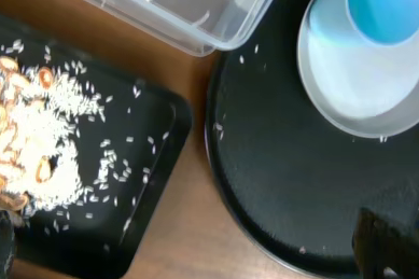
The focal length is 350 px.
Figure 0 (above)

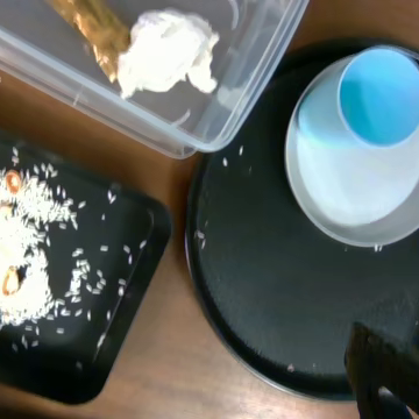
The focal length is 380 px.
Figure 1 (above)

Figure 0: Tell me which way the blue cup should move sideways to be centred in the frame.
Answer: left
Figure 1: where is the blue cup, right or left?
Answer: right
